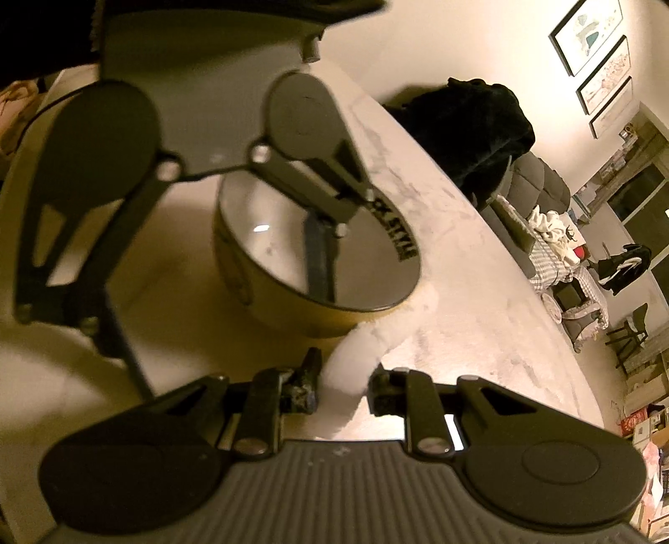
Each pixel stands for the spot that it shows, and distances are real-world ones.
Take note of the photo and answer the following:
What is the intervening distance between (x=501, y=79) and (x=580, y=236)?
2195 millimetres

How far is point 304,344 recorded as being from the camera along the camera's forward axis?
0.628 ft

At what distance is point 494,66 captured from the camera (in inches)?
44.37

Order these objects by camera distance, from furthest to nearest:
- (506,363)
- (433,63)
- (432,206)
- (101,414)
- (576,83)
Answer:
(576,83) > (433,63) > (432,206) > (506,363) > (101,414)

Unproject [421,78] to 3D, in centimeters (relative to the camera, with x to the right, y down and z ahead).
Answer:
(31.8, -84.3, 108.9)

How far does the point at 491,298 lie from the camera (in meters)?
0.343

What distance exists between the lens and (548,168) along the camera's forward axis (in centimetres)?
226.0

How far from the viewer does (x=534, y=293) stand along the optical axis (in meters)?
0.424

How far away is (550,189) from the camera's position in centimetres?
229.2

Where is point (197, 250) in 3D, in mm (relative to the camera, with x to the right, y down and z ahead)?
(-96, -19, 187)

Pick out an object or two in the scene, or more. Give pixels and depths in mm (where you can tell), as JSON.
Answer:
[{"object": "dark garment", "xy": [472, 129], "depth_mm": 935}, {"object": "white cloth", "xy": [359, 356]}]

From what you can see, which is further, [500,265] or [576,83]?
[576,83]

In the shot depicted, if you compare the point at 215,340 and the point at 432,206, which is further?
the point at 432,206

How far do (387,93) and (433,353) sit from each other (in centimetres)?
119.6

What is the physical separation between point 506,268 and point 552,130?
2.259 metres

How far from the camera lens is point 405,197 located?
0.376 meters

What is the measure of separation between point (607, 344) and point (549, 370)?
419.5 centimetres

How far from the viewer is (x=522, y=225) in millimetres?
1151
